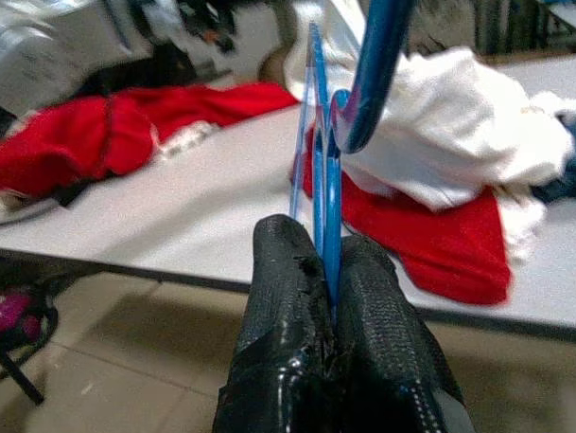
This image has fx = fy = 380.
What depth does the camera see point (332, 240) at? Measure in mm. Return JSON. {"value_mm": 80}
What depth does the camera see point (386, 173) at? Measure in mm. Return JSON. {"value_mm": 328}
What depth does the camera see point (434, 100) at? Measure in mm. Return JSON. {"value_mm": 265}
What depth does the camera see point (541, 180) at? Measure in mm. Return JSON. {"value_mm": 305}
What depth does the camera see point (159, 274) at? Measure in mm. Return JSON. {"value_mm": 376}
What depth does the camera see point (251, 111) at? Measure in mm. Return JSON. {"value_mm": 840}
